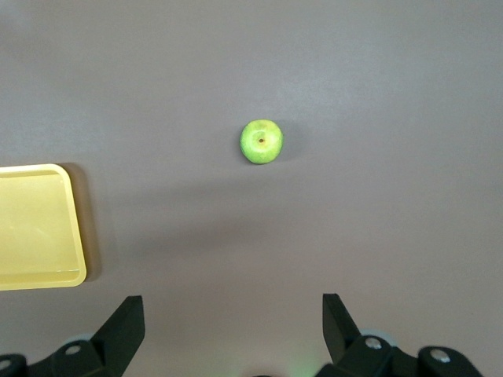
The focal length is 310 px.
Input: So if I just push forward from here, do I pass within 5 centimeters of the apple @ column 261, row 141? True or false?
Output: False.
